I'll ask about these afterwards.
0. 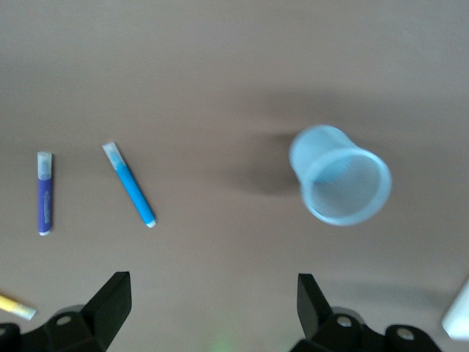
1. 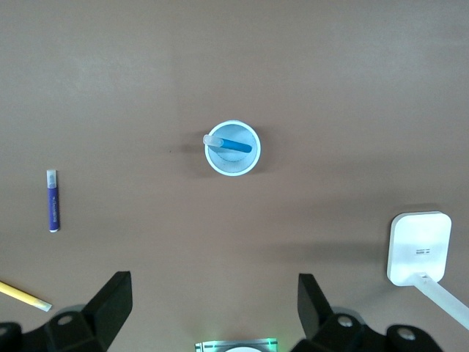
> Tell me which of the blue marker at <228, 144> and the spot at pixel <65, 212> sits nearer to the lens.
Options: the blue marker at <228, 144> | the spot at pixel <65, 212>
the blue marker at <228, 144>
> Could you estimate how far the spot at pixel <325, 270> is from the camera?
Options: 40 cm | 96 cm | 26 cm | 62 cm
62 cm
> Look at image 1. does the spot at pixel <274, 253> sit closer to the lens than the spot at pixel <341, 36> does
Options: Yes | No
No
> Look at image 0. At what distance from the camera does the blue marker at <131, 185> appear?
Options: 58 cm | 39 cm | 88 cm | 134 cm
39 cm
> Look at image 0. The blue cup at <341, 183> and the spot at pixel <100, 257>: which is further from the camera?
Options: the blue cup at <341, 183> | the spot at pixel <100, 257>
the spot at pixel <100, 257>
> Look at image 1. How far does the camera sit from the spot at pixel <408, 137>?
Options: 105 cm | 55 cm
55 cm
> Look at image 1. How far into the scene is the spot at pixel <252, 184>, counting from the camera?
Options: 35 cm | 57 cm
57 cm
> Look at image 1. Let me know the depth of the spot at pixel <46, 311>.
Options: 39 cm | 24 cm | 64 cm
64 cm
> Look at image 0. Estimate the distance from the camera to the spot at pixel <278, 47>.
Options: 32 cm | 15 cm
32 cm
